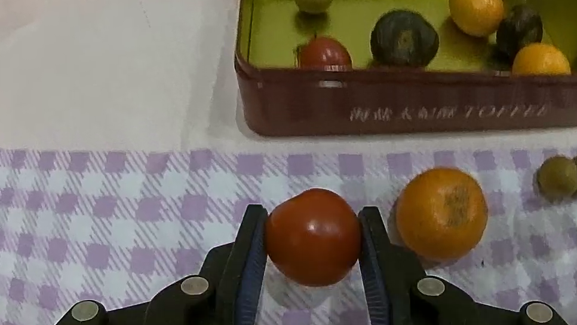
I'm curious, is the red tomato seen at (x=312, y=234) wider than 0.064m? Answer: No
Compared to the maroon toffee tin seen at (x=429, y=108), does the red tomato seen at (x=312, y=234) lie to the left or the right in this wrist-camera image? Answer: Left
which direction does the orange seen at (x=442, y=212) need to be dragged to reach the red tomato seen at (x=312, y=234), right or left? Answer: Left
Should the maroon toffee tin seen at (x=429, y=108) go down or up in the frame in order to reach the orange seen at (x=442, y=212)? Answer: Down
